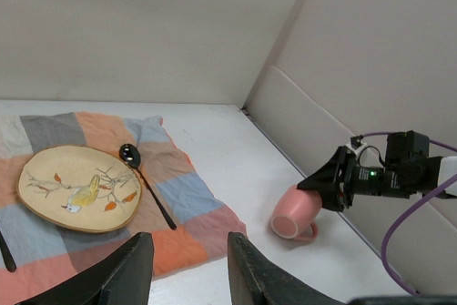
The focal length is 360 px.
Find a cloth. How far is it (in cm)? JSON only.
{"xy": [50, 253], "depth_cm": 49.3}
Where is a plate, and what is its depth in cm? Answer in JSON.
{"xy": [75, 186], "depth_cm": 59.3}
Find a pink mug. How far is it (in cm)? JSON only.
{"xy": [297, 208], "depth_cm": 68.9}
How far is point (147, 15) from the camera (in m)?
0.729
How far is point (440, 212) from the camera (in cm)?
75.1
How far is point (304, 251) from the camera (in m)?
0.719
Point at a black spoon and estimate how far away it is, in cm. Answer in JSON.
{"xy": [129, 153], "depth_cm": 68.6}
